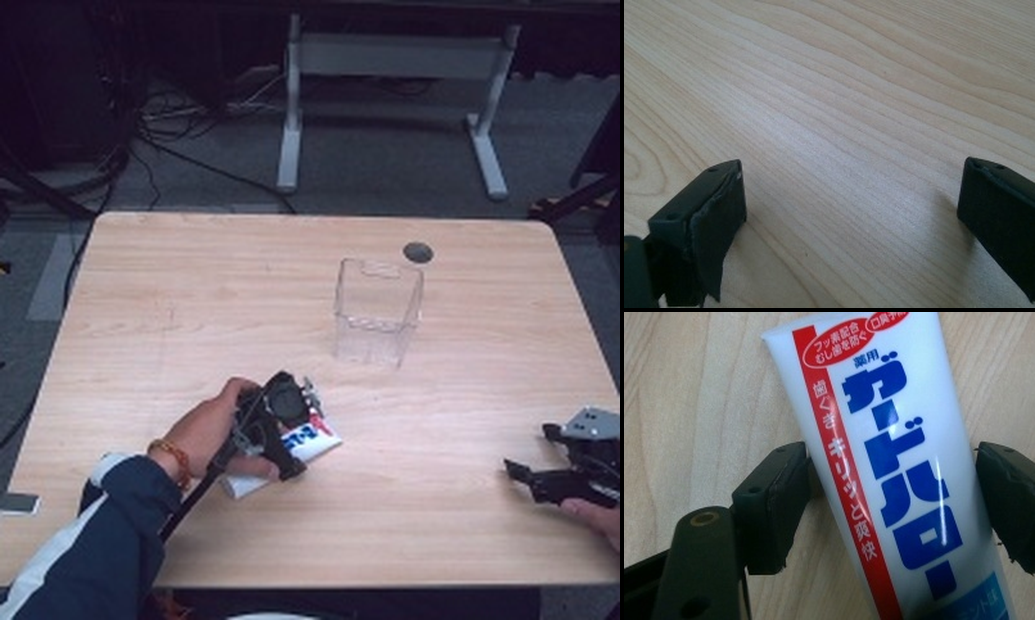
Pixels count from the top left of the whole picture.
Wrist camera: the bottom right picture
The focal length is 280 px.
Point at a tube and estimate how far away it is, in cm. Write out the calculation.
Location: (902, 460)
Endpoints: (824, 489), (971, 452)
Apparent size = sqrt((971 - 824)**2 + (489 - 452)**2) = 152 px
Physical size ~ 4.4 cm
Depth = focal length * physical size / apparent size = 280 * 4.4 / 152 = 8.1 cm
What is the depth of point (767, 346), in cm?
9.6
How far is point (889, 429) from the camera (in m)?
0.08
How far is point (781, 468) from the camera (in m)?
0.08
